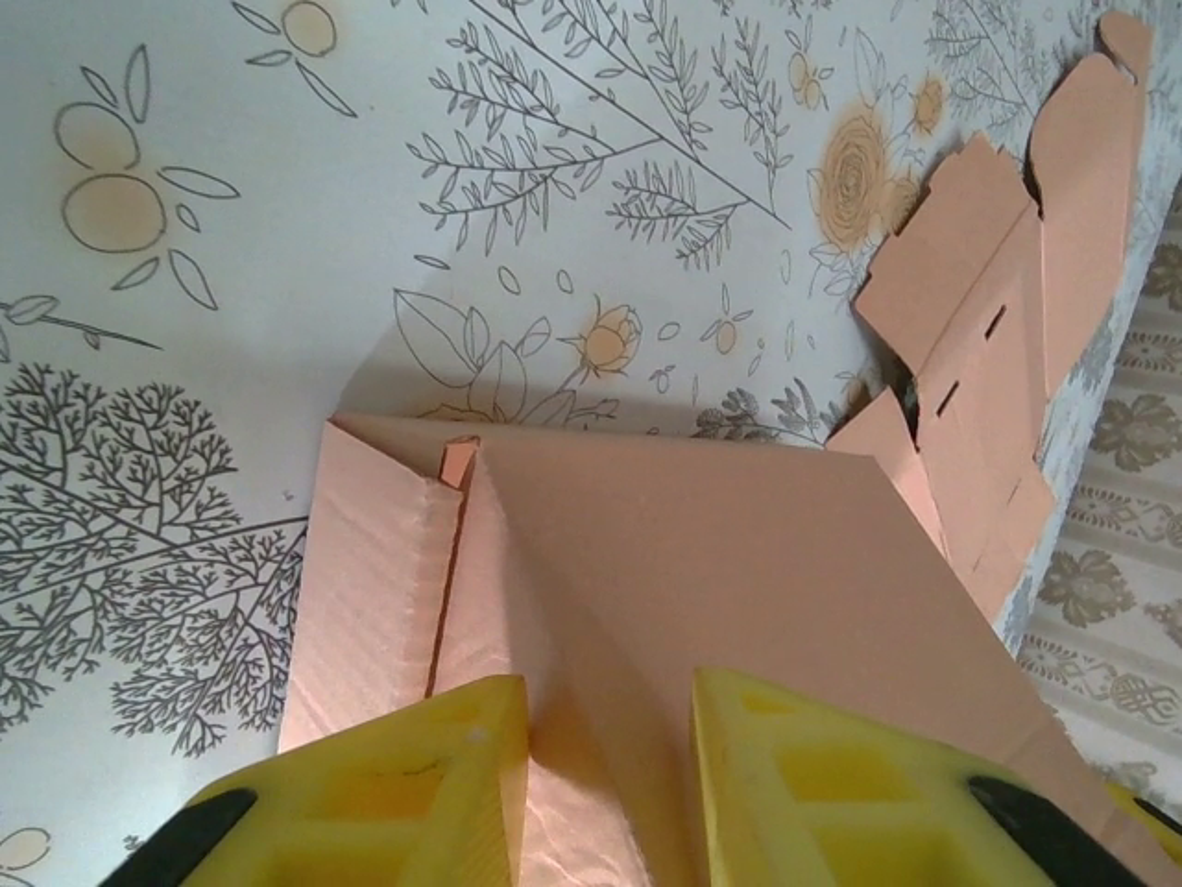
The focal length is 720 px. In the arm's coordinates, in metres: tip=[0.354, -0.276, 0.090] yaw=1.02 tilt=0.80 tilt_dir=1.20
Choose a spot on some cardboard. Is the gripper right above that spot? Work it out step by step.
Cardboard: pixel (610, 571)
Going straight down, the gripper lands at: (611, 708)
Gap right in the picture ~ 0.016 m
Gap up in the picture ~ 0.009 m
Picture right, in the arm's axes = (cos(yaw), sin(yaw)) = (cos(1.02), sin(1.02)) = (0.523, 0.852)
Picture up, in the arm's axes = (-sin(yaw), cos(yaw)) = (-0.852, 0.523)
Move = gap right * picture right + gap up * picture up = 0.016 * (0.523, 0.852) + 0.009 * (-0.852, 0.523) = (0.001, 0.018) m
New position = tip + move = (0.354, -0.276) + (0.001, 0.018) = (0.355, -0.258) m
Distance to move = sqrt(0.001**2 + 0.018**2) = 0.018 m
Lined up (within 0.02 m)? 0.018 < 0.02, so yes
